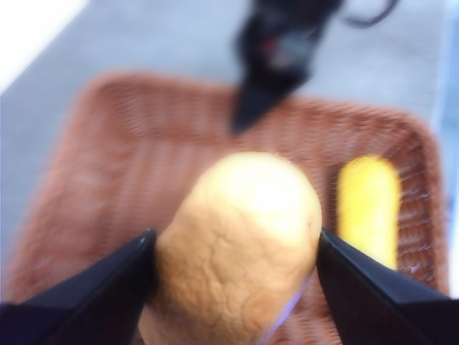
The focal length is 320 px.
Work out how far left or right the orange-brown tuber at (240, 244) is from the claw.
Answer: Right 0.2cm
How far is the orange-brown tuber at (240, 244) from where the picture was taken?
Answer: 10.9cm
